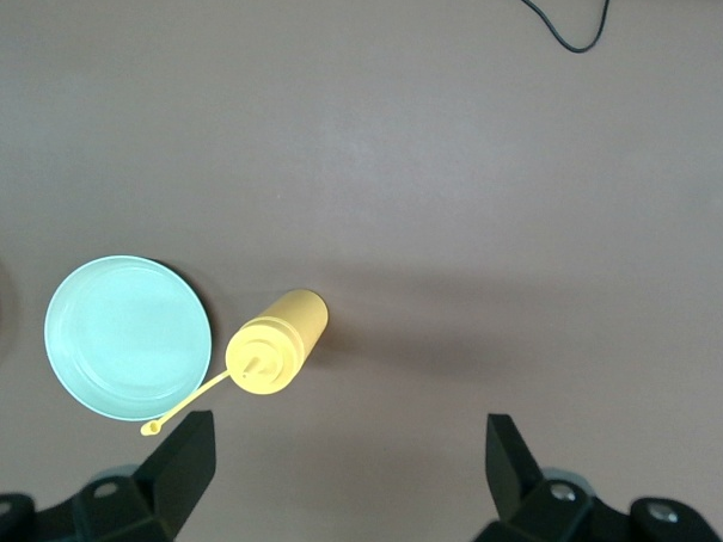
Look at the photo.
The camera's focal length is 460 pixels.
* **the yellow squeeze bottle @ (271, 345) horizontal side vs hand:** left
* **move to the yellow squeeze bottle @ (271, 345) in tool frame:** left 8.1 cm, then down 3.9 cm, then forward 21.7 cm
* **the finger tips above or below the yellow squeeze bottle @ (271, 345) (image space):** below
